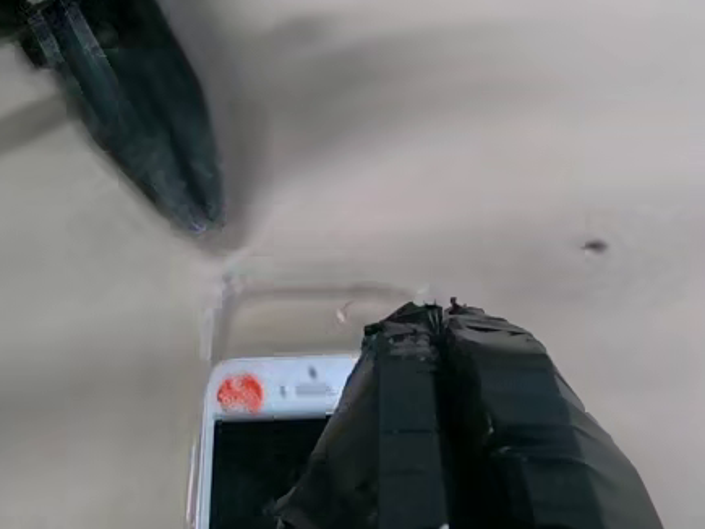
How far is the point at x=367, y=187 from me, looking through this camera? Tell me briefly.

The camera sees the point at x=367, y=187 at a depth of 19 cm.

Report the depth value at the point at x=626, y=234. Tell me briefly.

In this image, the depth of the point at x=626, y=234 is roughly 19 cm.

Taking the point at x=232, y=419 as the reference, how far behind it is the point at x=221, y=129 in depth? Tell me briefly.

With the point at x=232, y=419 set to zero depth, the point at x=221, y=129 sits at 4 cm.

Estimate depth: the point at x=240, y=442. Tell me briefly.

The depth of the point at x=240, y=442 is 16 cm.

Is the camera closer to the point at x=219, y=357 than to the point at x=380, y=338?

Nope.

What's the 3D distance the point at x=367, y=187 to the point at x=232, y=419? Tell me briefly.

The distance separating the point at x=367, y=187 and the point at x=232, y=419 is roughly 8 cm.

